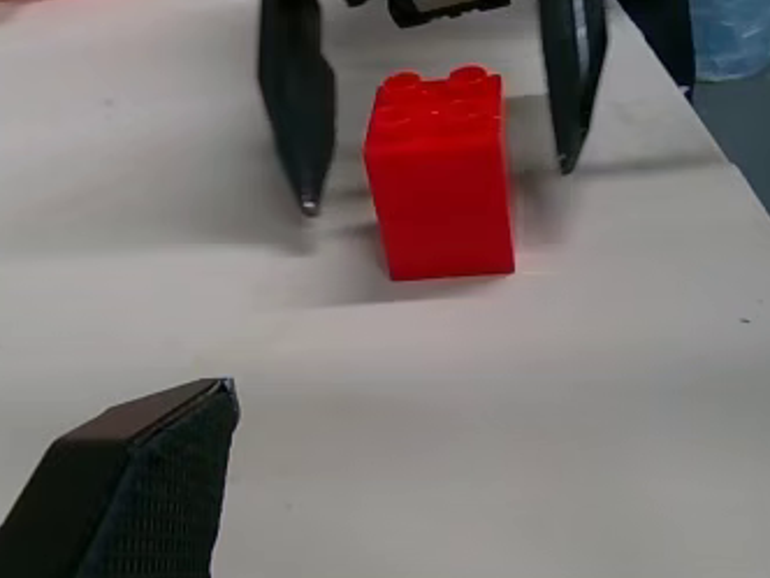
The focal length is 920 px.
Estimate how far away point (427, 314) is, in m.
0.222
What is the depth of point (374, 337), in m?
0.218
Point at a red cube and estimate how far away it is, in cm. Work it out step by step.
Location: (439, 184)
Endpoints: (430, 77), (443, 276)
Apparent size = √((443 − 430)² + (276 − 77)²) = 199 px
Real size ≈ 4.9 cm
Depth = focal length × real size ÷ apparent size = 920 × 4.9 ÷ 199 = 22.7 cm
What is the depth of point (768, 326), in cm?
20.4
